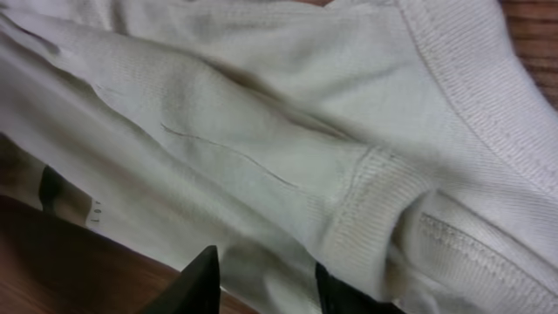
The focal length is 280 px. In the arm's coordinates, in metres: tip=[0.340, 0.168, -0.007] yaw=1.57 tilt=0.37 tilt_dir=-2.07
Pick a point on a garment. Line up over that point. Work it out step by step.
Garment: pixel (297, 133)
Spot straight below the gripper: (280, 250)
Offset right in the image ≈ 0.007 m
Offset up in the image ≈ 0.044 m
Image right, in the arm's axes = (cos(yaw), sin(yaw)) = (cos(1.57), sin(1.57)) = (0.001, 1.000)
Image up, in the arm's axes = (-sin(yaw), cos(yaw)) = (-1.000, 0.001)
Move = offset right × image right + offset up × image up = 0.007 × (0.001, 1.000) + 0.044 × (-1.000, 0.001) = (-0.044, 0.007) m
Goal = tip + move = (0.340, 0.168) + (-0.044, 0.007) = (0.296, 0.175) m
Length of the move = √((-0.044)² + 0.007²) = 0.045 m
Lined up to begin with (within 0.02 m)? 0.045 ≥ 0.02, so no
